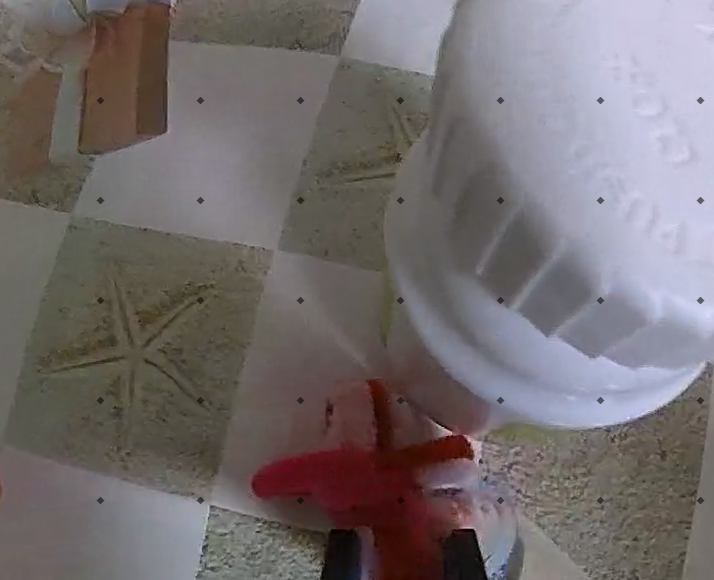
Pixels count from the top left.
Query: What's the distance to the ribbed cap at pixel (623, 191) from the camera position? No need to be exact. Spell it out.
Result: five centimetres
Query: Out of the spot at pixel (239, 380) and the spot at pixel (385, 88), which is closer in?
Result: the spot at pixel (239, 380)
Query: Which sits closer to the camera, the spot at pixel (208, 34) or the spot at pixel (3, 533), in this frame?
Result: the spot at pixel (3, 533)
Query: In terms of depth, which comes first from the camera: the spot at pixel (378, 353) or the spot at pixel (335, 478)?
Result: the spot at pixel (335, 478)
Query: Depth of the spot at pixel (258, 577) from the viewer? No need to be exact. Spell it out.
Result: thirteen centimetres
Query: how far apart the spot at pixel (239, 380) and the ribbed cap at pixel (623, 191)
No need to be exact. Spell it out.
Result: twelve centimetres
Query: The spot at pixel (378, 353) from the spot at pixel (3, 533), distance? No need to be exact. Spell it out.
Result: eleven centimetres
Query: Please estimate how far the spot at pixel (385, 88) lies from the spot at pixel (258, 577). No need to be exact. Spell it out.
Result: fourteen centimetres
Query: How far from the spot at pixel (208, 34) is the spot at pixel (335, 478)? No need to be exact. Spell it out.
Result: fifteen centimetres
